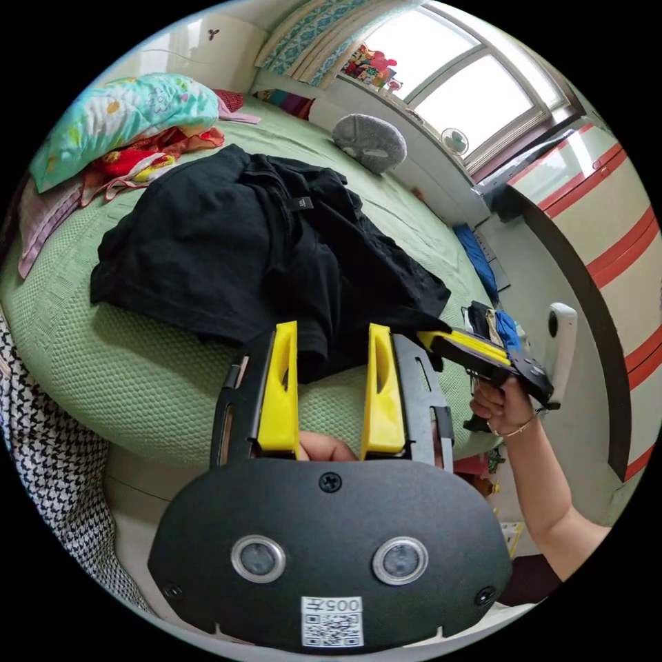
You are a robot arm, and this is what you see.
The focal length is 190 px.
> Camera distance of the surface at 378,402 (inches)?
Approximately 3.0 in
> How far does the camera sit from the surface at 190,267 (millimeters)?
Approximately 139 mm
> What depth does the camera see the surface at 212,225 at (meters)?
Approximately 0.156 m
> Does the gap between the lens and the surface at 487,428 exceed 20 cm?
Yes
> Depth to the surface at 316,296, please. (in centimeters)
Approximately 18.2 cm
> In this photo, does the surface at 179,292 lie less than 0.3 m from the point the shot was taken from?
Yes
